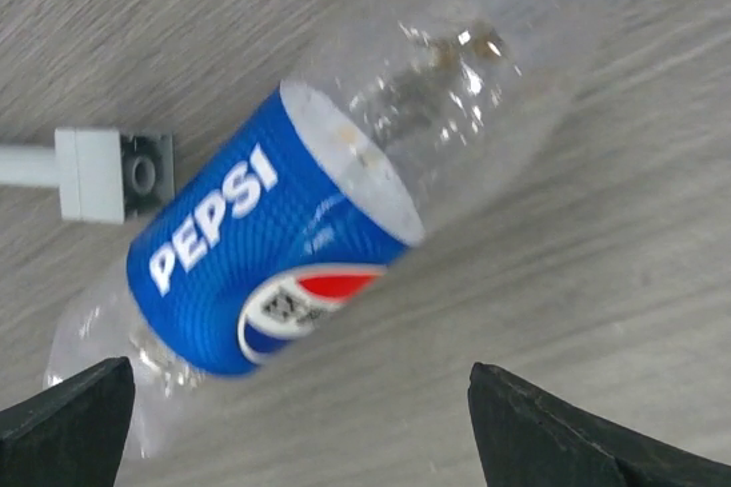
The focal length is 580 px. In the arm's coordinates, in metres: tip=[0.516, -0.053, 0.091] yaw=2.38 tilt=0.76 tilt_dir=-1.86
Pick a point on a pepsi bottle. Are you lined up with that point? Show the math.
Pepsi bottle: pixel (410, 116)
Where the gripper would land if lowered straight down: (371, 315)
Gap right in the picture ≈ 0.022 m
Gap up in the picture ≈ 0.064 m
Picture right, in the arm's axes = (cos(yaw), sin(yaw)) = (cos(2.38), sin(2.38)) = (-0.724, 0.690)
Picture up, in the arm's axes = (-sin(yaw), cos(yaw)) = (-0.690, -0.724)
Move = gap right · picture right + gap up · picture up = 0.022 · (-0.724, 0.690) + 0.064 · (-0.690, -0.724) = (-0.060, -0.031) m
Target = tip + move = (0.516, -0.053) + (-0.060, -0.031) = (0.456, -0.084) m
Distance to move = √((-0.060)² + (-0.031)²) = 0.068 m
Lined up (within 0.02 m)? 0.068 ≥ 0.02, so no
